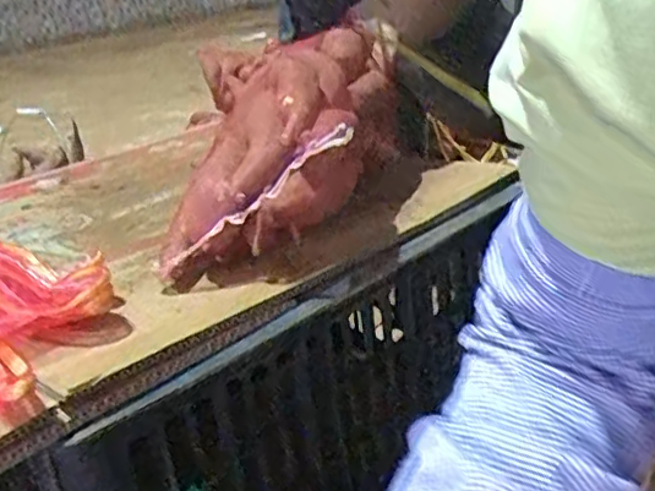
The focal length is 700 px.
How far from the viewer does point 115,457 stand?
0.377 m

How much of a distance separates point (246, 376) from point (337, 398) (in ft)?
0.320

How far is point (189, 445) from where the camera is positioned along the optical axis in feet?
1.350

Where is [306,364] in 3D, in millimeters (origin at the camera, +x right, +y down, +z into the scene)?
(-14, 80, 475)

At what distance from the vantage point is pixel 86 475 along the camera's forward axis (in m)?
0.367

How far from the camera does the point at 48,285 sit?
458 mm

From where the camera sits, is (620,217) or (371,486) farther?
(371,486)

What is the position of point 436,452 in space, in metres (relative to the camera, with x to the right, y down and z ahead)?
(0.047, 0.090, 0.307)

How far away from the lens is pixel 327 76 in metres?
0.527

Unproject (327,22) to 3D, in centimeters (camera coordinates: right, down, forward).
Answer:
(0.0, -20.9, 66.0)

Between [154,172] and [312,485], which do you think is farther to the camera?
[154,172]

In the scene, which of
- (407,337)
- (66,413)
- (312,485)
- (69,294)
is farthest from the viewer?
(407,337)

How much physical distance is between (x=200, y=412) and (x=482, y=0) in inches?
29.31

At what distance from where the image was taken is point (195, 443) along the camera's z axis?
0.415 meters

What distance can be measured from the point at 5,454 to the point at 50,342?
8.3 cm

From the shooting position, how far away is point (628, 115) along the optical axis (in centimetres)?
20.5

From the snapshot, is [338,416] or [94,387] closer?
[94,387]

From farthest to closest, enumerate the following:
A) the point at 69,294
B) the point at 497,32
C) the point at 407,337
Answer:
the point at 497,32
the point at 407,337
the point at 69,294

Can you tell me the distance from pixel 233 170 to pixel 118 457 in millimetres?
194

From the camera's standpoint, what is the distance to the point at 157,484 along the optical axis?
15.71 inches

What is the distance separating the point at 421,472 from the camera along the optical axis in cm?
30.3

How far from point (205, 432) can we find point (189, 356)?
0.054 metres

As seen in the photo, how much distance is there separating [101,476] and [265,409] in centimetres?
11.6
